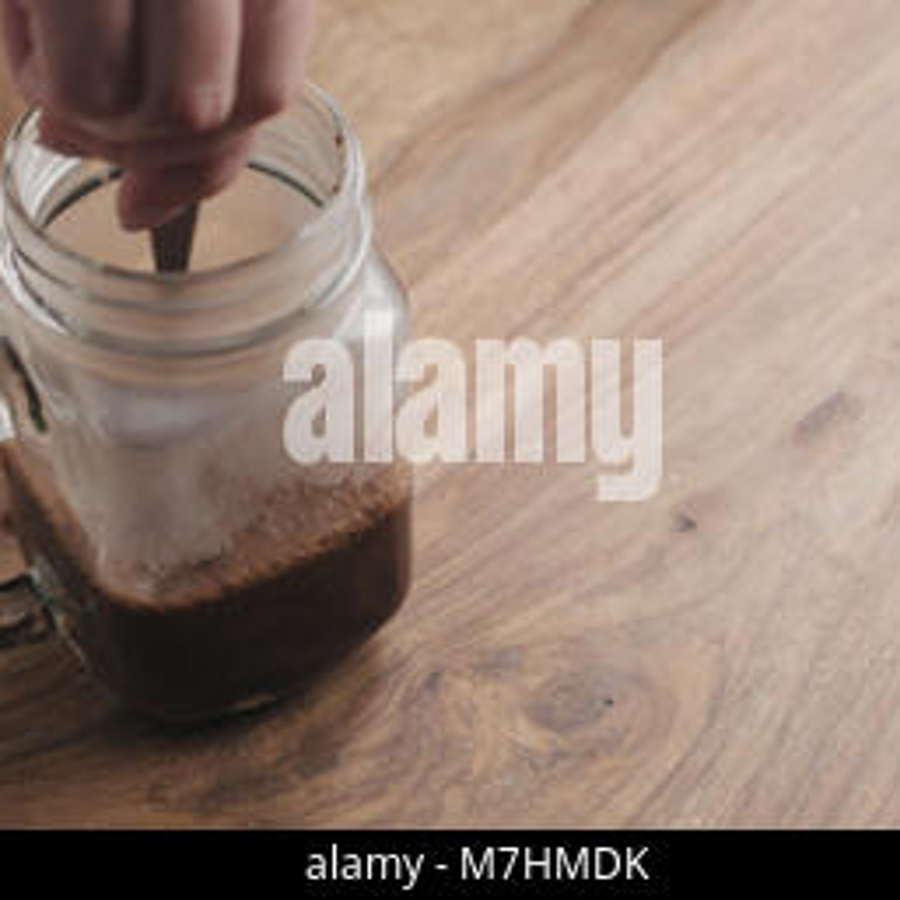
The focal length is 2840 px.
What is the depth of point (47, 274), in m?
0.53
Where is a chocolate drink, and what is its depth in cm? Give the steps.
Pixel: (232, 597)
Endpoints: (57, 621), (407, 572)
Size in pixels = √((407 − 57)² + (621 − 572)²) = 353 px
Real size ≈ 7.2 cm
Distance from the camera = focal length × real size ÷ size in pixels = 2840 × 7.2 ÷ 353 = 57.9 cm
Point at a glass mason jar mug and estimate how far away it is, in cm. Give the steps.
Pixel: (166, 432)
Endpoints: (138, 705), (313, 89)
Size in pixels = √((313 − 138)² + (705 − 89)²) = 640 px
Real size ≈ 12.7 cm
Distance from the camera = focal length × real size ÷ size in pixels = 2840 × 12.7 ÷ 640 = 56.4 cm
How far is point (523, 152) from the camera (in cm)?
70.5
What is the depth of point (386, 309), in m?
0.58
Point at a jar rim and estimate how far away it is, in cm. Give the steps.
Pixel: (187, 278)
Endpoints: (5, 225), (362, 201)
Size in pixels = √((362 − 5)² + (225 − 201)²) = 358 px
Real size ≈ 6.8 cm
Distance from the camera = focal length × real size ÷ size in pixels = 2840 × 6.8 ÷ 358 = 53.9 cm
